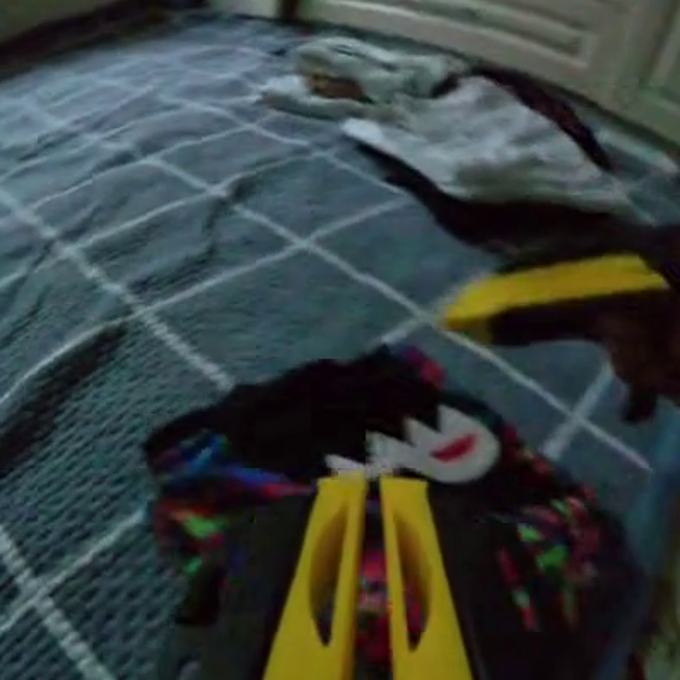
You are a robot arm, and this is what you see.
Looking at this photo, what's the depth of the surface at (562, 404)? around 397 millimeters
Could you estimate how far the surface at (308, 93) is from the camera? around 893 millimeters
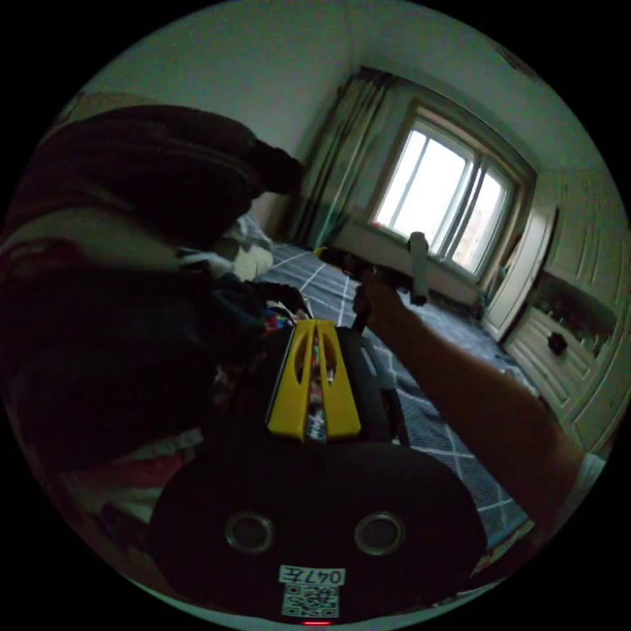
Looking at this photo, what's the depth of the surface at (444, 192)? around 1583 millimeters
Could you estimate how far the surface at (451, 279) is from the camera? around 1772 millimeters
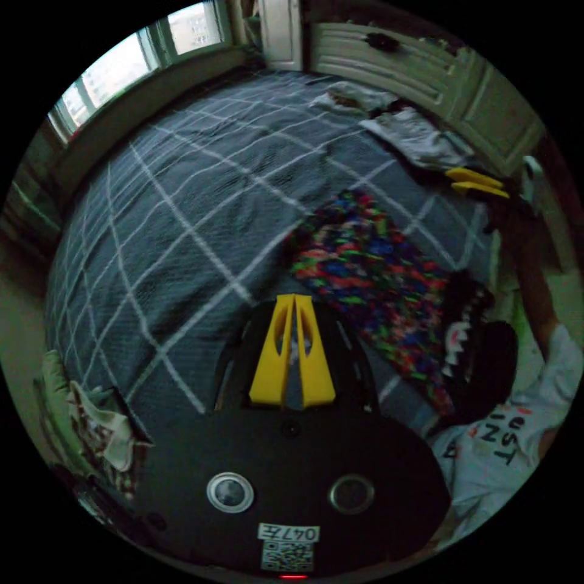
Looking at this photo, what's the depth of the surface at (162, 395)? around 231 millimeters
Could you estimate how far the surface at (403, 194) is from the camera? around 336 millimeters
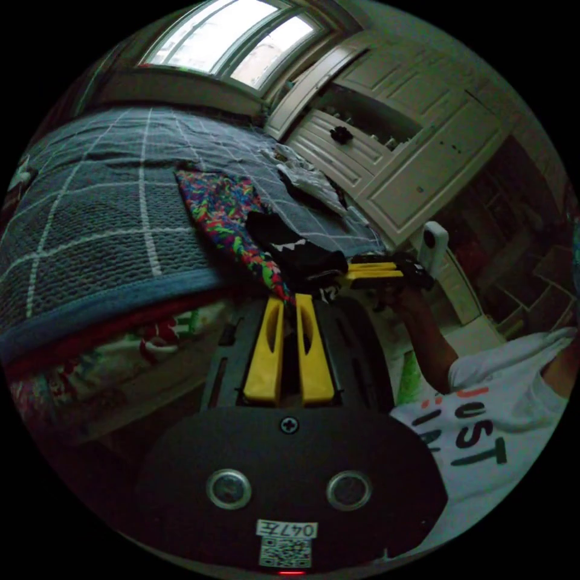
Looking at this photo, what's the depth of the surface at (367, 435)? around 42 millimeters
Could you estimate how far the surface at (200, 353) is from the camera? around 183 millimeters
